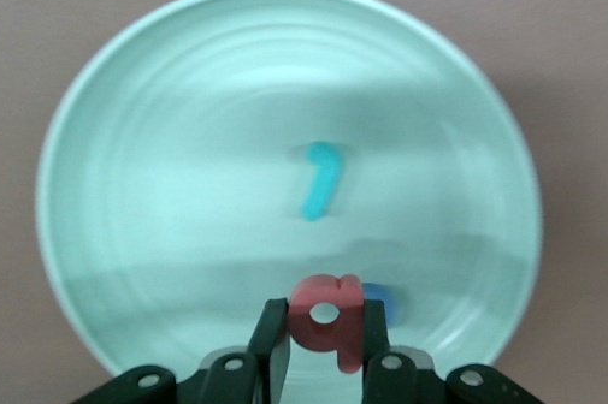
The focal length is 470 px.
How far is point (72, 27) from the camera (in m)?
0.193
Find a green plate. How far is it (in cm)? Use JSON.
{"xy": [145, 170], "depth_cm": 19.7}
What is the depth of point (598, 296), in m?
0.213
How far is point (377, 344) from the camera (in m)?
0.130
